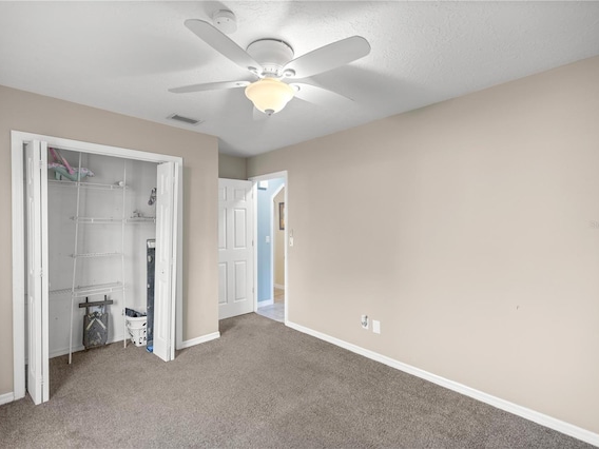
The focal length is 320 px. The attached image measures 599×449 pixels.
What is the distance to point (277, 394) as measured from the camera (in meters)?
2.58

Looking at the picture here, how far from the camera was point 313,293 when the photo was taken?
3.98 meters

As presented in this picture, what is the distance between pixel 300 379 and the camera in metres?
2.84

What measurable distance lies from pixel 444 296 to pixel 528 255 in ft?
2.36

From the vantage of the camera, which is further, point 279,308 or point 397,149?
point 279,308

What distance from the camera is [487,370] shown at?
254 centimetres

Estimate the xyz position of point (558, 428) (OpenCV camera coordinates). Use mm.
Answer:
(1740, 1374, 2213)

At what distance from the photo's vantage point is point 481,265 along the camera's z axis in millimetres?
2593

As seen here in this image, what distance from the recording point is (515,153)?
2427 mm

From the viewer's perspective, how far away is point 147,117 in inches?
124

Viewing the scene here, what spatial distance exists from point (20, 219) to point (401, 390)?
11.0 feet

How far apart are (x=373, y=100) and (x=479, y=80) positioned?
780 mm

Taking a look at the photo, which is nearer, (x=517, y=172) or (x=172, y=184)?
(x=517, y=172)

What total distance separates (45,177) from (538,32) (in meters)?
3.43

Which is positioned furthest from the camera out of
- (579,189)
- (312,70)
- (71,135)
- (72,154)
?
(72,154)

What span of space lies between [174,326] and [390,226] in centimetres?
238

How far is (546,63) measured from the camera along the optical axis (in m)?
2.18

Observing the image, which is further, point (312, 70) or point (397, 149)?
point (397, 149)

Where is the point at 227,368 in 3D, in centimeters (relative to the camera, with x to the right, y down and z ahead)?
(-69, 137, 303)

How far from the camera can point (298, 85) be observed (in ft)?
7.44

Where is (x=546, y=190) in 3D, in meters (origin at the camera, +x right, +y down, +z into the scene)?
(1.72, -0.24, 2.29)

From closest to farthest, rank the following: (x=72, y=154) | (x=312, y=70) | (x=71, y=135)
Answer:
(x=312, y=70)
(x=71, y=135)
(x=72, y=154)

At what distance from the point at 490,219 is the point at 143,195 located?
367 centimetres
